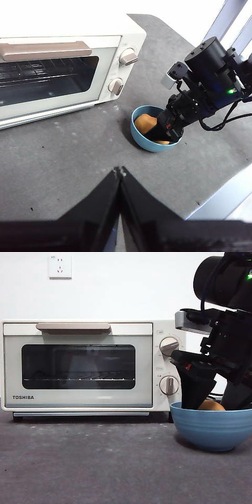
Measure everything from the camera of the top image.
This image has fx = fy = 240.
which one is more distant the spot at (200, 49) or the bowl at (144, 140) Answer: The bowl at (144, 140).
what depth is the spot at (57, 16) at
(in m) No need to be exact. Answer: Around 0.38 m.
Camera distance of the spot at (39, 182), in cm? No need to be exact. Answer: Around 40 cm.
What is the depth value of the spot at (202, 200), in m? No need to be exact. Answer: Around 0.50 m.
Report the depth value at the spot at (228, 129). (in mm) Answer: Around 720 mm.
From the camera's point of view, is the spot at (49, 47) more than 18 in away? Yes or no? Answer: No.
